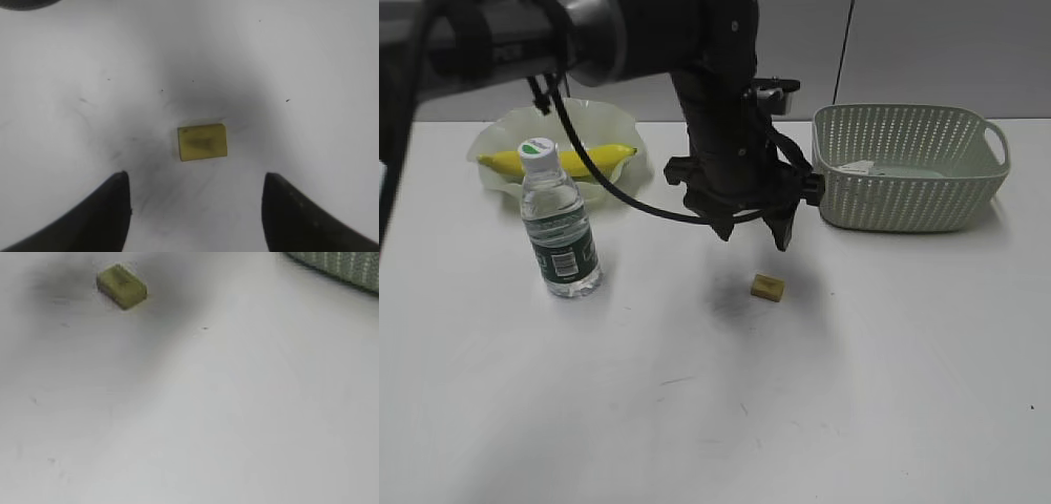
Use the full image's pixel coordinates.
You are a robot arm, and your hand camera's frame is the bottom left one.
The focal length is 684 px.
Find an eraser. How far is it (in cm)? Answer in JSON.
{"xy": [120, 285], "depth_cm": 48.2}
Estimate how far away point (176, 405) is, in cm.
43.1
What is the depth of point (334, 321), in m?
0.48
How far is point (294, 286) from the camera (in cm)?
50.5
